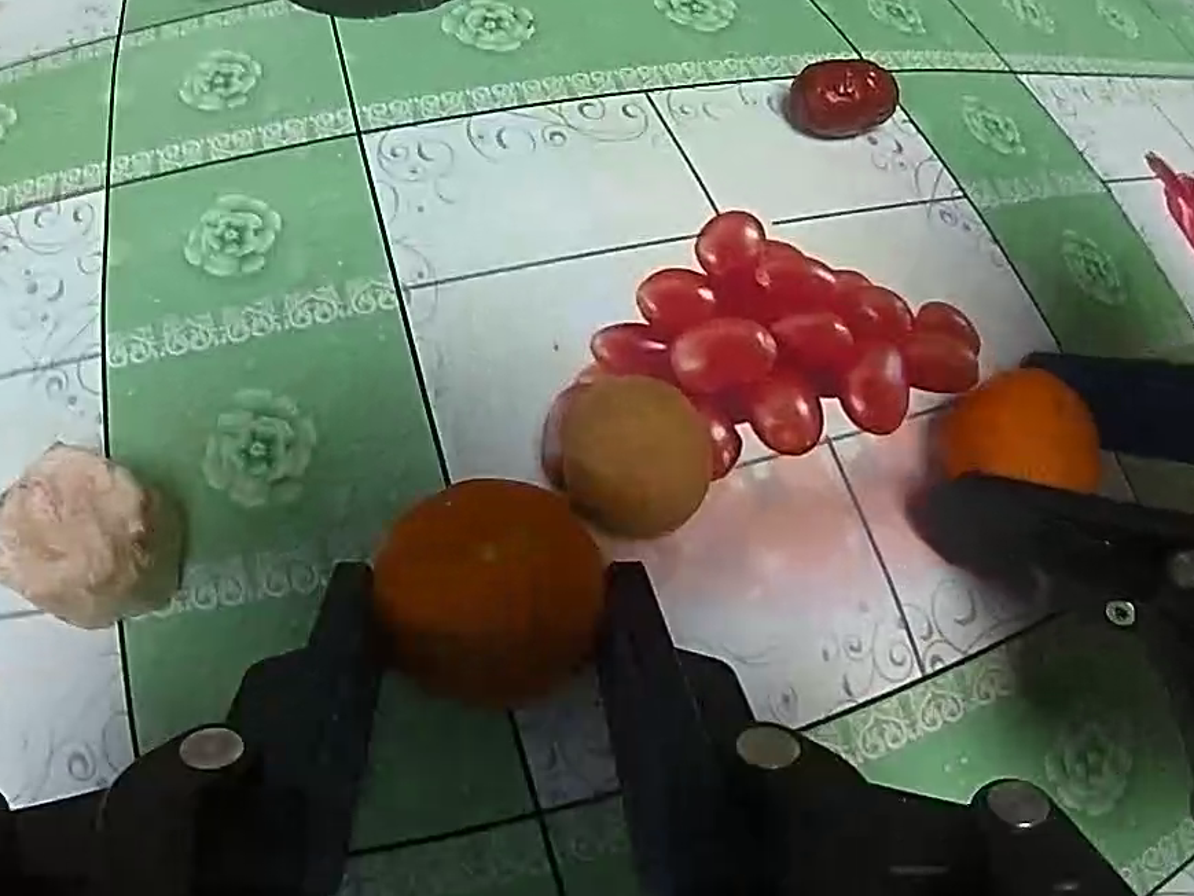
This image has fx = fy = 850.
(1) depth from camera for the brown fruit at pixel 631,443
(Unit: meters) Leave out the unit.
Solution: 0.121
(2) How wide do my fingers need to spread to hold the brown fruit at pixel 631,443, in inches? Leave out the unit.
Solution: 0.9
